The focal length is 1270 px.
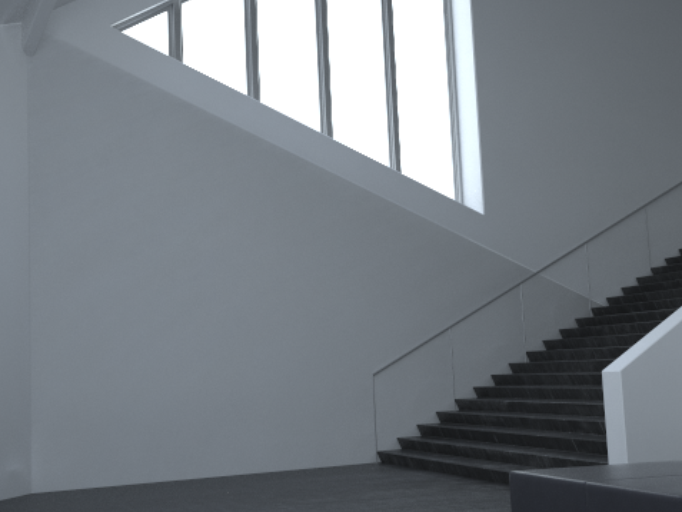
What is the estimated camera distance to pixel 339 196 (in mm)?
18791

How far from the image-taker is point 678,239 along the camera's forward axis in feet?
74.9

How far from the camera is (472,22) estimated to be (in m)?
20.6

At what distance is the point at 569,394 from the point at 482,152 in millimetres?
4972

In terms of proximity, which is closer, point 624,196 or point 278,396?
point 278,396

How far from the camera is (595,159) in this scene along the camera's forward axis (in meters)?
21.9

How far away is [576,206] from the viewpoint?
70.5 ft

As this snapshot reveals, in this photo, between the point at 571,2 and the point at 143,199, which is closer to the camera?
the point at 143,199

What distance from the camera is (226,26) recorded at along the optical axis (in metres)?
18.7

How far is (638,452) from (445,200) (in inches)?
319

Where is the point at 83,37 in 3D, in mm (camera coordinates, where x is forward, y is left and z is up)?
(16713, 3445, 2917)

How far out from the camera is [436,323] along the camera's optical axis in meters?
19.6

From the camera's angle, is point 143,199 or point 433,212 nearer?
point 143,199

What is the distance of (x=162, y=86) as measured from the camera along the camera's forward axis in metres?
17.3

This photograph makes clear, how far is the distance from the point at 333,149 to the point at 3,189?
5329 mm

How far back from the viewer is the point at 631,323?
742 inches

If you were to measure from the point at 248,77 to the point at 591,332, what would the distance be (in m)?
6.65

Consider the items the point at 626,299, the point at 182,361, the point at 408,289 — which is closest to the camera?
the point at 182,361

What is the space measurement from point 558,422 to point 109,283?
5.99m

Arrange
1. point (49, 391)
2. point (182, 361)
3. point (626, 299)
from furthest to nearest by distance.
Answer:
point (626, 299) > point (182, 361) > point (49, 391)

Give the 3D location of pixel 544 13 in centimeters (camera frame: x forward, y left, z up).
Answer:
(2154, -345, 413)

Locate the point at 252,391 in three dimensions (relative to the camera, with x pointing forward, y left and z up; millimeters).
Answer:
(17656, 1232, -1863)

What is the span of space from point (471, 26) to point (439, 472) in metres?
7.72
